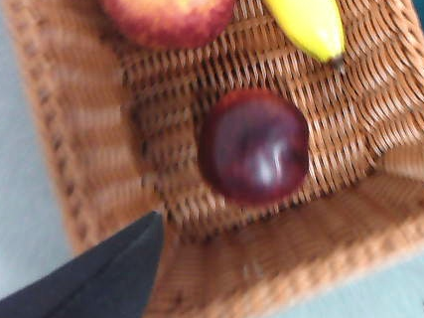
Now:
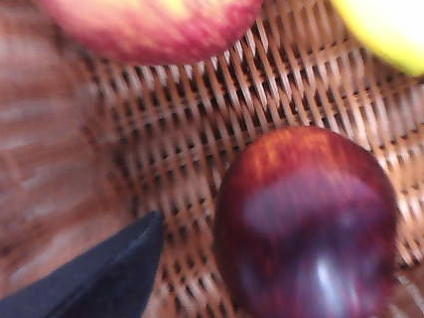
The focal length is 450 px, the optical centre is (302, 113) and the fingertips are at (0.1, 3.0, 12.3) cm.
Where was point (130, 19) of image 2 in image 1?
[159, 11]
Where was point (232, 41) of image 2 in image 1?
[212, 37]
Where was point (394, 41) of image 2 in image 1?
[309, 36]
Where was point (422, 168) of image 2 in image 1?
[336, 131]
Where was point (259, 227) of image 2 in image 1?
[225, 133]
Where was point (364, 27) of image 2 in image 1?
[291, 27]
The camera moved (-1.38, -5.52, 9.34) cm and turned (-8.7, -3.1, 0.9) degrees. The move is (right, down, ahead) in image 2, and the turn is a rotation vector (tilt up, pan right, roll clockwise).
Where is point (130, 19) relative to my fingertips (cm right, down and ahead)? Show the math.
In image 1: (159, 11)
Lens distortion: small
With the camera's turn undone = (159, 11) rotated by (8.7, 3.1, -0.9) degrees = (177, -59)
Disparity in y = -59 - 19 = -78 px
Pixels from centre = -59 - 113 = -172 px
Depth = (focal length * move down - pixels from centre * move ahead) / disparity = (450 * (-5.52) - (-172) * 9.34) / (-78) = (-2484 - (-1606.48)) / (-78) = -877.52 / (-78) = 11.3 cm
Right of the camera = (x - centre x) * depth / focal length = (130 - 302) * 11.3 / 450 = -4.3 cm
Down from the camera = (y - centre y) * depth / focal length = (19 - 113) * 11.3 / 450 = -2.4 cm
Offset = (right, down, depth) - fingertips = (-4.3, -2.4, 11.3) - (0.1, 3.0, 12.3) = (-4.4, -5.4, -1.0) cm
Is that point where the fingertips would close? no
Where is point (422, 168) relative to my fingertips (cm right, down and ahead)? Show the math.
In image 1: (336, 131)
Lens distortion: small
With the camera's turn undone = (336, 131) rotated by (8.7, 3.1, -0.9) degrees = (361, 62)
Disparity in y = 62 - 168 = -106 px
Pixels from centre = 62 - 113 = -51 px
Depth = (focal length * move down - pixels from centre * move ahead) / disparity = (450 * (-5.52) - (-51) * 9.34) / (-106) = (-2484 - (-476.34)) / (-106) = -2007.66 / (-106) = 18.9 cm
Right of the camera = (x - centre x) * depth / focal length = (422 - 302) * 18.9 / 450 = 5.0 cm
Down from the camera = (y - centre y) * depth / focal length = (168 - 113) * 18.9 / 450 = 2.3 cm
Offset = (right, down, depth) - fingertips = (5.0, 2.3, 18.9) - (0.1, 3.0, 12.3) = (4.9, -0.7, 6.6) cm
Is that point where the fingertips would close? no
